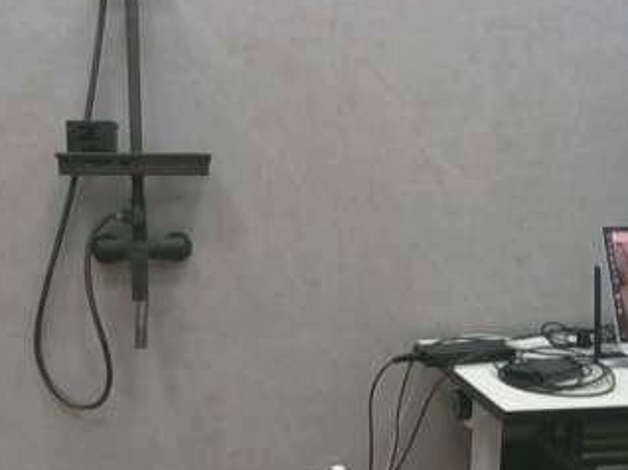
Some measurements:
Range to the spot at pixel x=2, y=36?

120.3 cm

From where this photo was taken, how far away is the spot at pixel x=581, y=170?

139.0 cm

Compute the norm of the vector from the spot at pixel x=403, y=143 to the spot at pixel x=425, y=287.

27.5 cm

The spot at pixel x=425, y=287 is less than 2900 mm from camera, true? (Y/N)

Y

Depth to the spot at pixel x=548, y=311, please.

138.9 cm

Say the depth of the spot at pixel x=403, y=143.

132.7 cm

